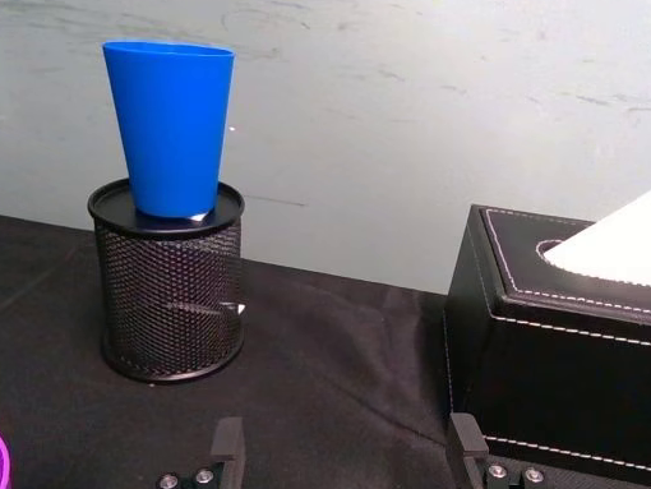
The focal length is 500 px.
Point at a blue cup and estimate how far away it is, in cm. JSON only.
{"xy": [170, 87], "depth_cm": 22.7}
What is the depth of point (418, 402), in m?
0.29
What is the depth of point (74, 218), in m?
0.79
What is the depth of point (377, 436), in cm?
27.0
